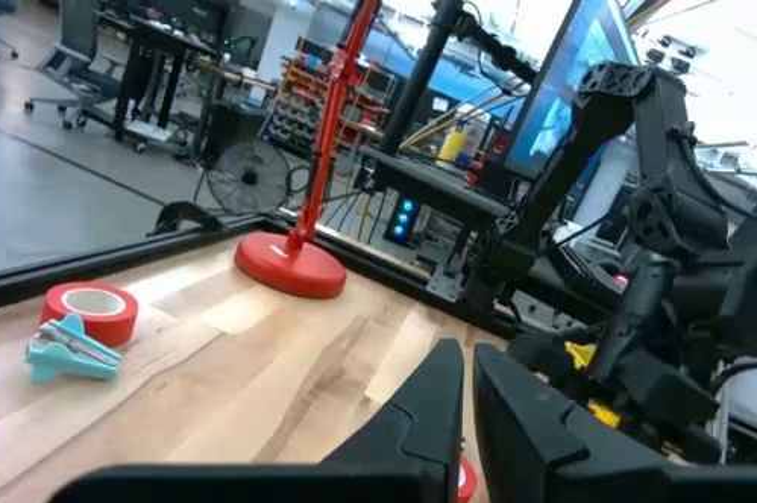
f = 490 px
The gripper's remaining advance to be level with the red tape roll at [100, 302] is 0.26 m.
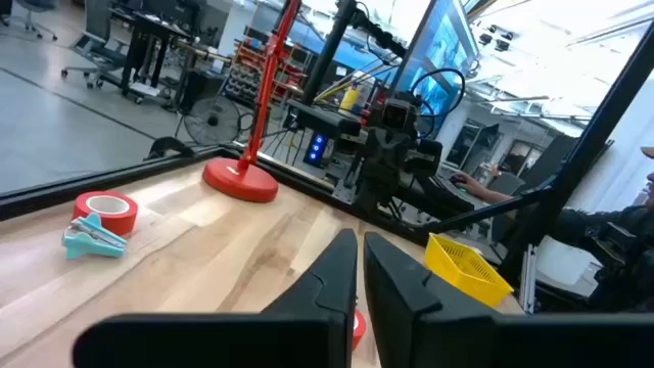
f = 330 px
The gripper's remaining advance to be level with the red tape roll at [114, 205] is 0.26 m.
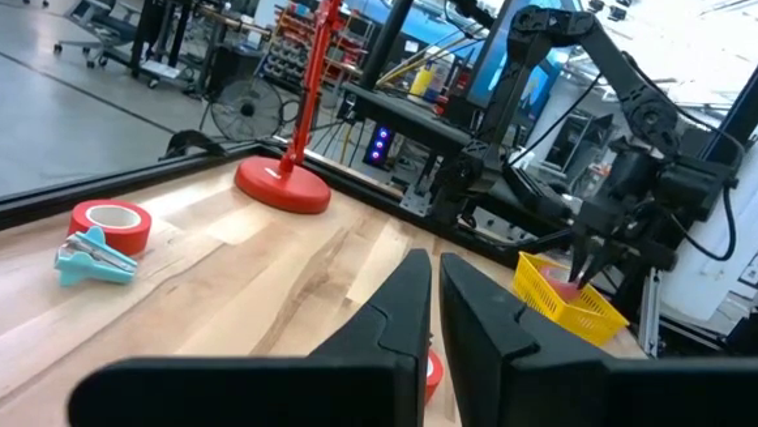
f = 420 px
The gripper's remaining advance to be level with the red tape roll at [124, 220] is 0.26 m.
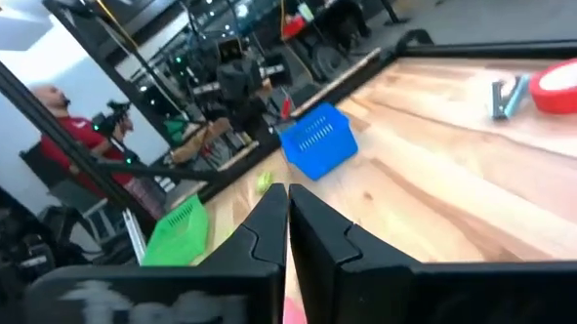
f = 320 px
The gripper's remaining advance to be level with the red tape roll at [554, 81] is 0.23 m.
